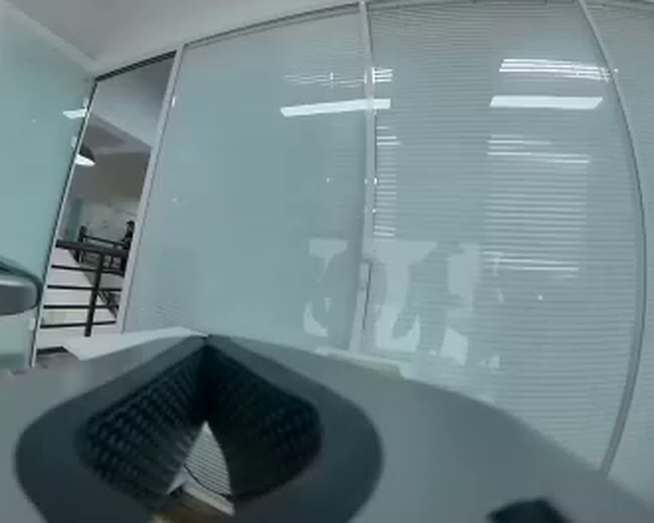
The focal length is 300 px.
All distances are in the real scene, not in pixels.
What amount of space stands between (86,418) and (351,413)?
0.059m

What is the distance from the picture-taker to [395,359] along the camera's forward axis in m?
1.051

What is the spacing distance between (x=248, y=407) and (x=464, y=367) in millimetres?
1090

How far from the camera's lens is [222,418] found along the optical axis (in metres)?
0.098

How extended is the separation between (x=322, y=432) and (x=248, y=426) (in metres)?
0.035

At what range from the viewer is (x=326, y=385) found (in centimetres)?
8.3

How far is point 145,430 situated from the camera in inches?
2.76

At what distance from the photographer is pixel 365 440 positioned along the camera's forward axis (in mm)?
63

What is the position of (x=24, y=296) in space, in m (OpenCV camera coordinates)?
(-0.142, 0.027, 0.099)

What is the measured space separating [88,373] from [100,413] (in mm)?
18

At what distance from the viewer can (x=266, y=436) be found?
0.274 feet

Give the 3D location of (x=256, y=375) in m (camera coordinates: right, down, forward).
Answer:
(-0.018, 0.033, 0.085)

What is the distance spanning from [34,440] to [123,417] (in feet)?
0.083

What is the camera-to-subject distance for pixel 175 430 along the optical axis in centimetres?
8.6

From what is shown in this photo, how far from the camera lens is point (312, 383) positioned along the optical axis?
3.28 inches

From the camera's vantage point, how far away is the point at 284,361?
9.5 centimetres

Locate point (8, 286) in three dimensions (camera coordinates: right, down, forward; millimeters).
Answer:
(-144, 22, 90)
